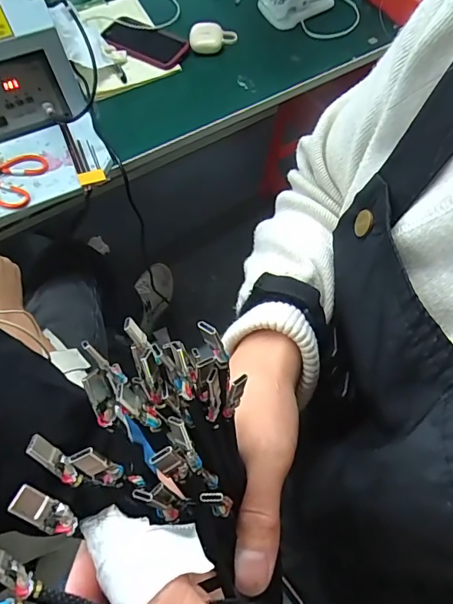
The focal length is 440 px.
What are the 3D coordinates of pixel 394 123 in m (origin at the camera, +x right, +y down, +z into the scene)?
(0.088, -0.093, 0.221)

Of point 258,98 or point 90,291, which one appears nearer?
point 258,98

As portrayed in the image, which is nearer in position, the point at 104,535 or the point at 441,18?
the point at 104,535

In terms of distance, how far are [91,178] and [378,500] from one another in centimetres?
62.7

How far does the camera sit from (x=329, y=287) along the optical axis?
0.29 m

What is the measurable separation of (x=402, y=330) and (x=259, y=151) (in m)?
1.28

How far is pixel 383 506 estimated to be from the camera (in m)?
0.19

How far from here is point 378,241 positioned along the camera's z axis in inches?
8.95

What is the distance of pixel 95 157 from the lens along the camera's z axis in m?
0.72

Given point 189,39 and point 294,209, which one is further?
point 189,39

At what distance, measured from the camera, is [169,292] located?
4.457 ft

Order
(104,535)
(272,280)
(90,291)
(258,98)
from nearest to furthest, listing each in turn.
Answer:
1. (104,535)
2. (272,280)
3. (258,98)
4. (90,291)

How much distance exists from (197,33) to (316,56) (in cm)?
22.7

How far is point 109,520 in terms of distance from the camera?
0.14m

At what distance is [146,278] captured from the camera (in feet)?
4.61

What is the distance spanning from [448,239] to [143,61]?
0.81m

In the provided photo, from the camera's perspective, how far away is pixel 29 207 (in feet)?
2.23

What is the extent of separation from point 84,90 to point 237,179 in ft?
2.44

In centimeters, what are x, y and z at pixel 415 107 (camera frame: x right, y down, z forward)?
(9.3, -9.6, 20.8)

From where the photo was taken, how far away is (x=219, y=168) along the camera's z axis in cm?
138.5

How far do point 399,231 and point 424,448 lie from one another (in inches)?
4.00

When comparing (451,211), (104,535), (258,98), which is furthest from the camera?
(258,98)

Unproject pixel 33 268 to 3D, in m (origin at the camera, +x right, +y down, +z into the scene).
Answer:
(-0.642, -0.116, 1.514)
